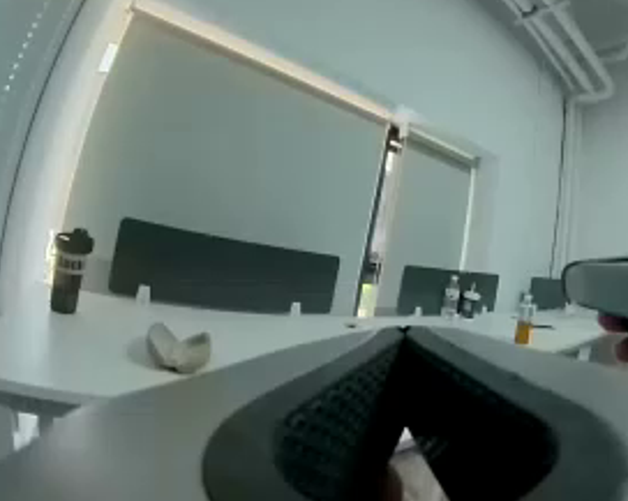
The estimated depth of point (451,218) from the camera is 2.1 meters.
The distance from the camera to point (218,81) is 1.3 meters.
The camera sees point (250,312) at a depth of 1.3 meters.
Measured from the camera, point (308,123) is 1.5 meters away.
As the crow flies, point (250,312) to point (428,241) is 1.2 meters.
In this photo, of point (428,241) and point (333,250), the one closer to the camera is point (333,250).
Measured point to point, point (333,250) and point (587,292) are 1.5 meters apart.
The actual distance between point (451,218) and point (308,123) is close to 1.1 meters.
